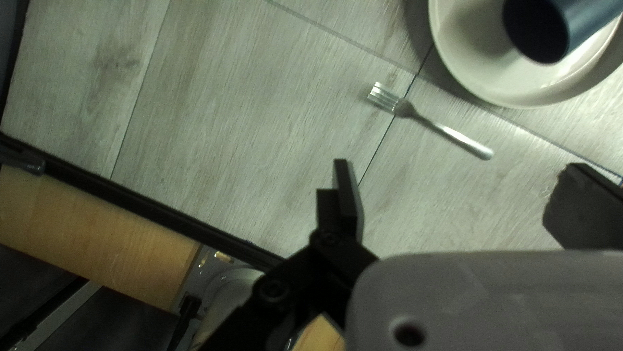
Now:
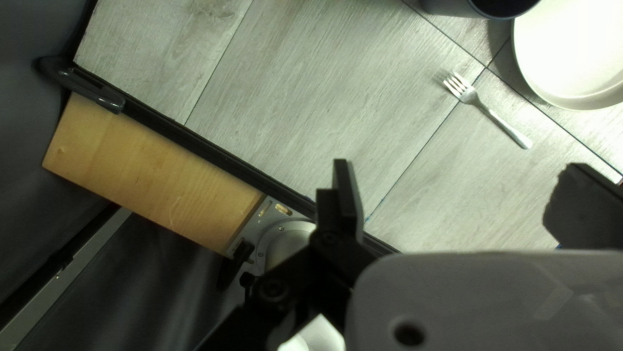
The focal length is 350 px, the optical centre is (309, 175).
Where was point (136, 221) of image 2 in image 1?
hidden
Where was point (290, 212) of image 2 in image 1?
[231, 259]
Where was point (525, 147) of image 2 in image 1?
[486, 158]
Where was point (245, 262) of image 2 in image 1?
[194, 319]
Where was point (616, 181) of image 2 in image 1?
[615, 181]
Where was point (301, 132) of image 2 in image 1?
[229, 171]
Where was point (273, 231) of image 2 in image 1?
[215, 282]
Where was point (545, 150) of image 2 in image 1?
[512, 159]
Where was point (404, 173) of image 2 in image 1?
hidden
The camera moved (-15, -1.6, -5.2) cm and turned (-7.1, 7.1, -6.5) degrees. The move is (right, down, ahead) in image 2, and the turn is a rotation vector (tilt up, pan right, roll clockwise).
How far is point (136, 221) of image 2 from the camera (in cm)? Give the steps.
Match in image 1: hidden, so can't triangulate
Depth ≈ 80.5 cm
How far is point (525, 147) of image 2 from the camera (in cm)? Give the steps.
Match in image 1: (486, 158)
Lens distortion: small
Corrected for the turn = (486, 158) rotated by (7.1, -7.1, 6.5) degrees = (439, 133)
Disparity in x = 439 − 525 = -86 px
Pixels from centre = 439 − 309 = 130 px
Depth = (focal length × move right − pixels from centre × move ahead) ÷ disparity = (350 × (-15) − 130 × (-5.2)) ÷ (-86) = (-5250 − (-676)) ÷ (-86) = -4574 ÷ (-86) = 53.2 cm
